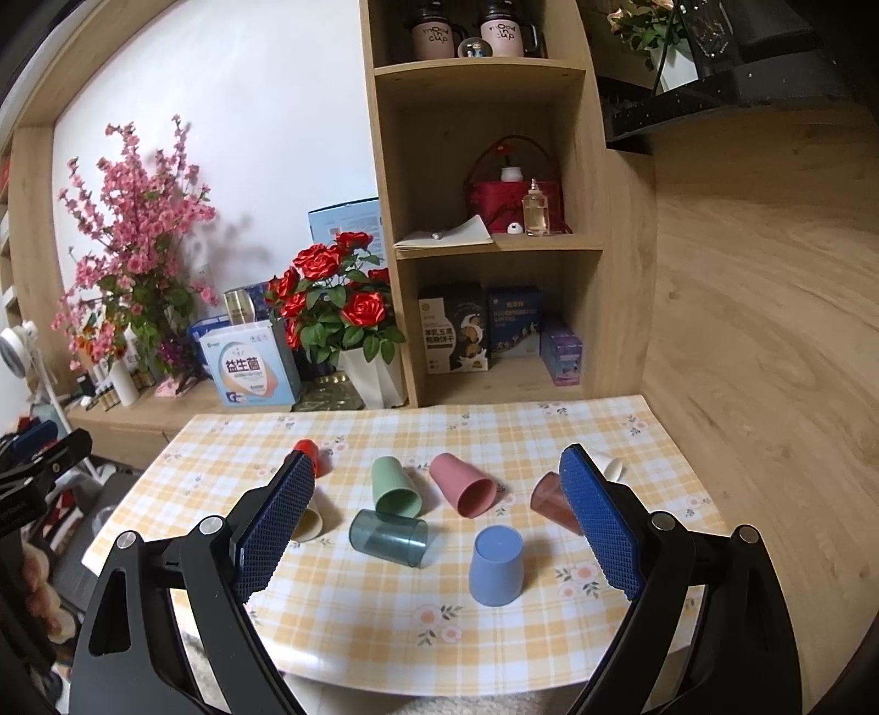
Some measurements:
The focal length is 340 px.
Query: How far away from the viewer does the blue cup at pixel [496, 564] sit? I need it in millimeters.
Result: Around 304 mm
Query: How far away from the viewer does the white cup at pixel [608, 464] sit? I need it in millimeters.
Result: Around 459 mm
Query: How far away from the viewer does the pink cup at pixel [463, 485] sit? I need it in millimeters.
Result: Around 458 mm
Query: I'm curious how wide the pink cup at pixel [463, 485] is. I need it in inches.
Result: Around 2.6 in
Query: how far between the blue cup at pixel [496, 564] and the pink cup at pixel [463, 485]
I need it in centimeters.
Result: Around 16.1 cm
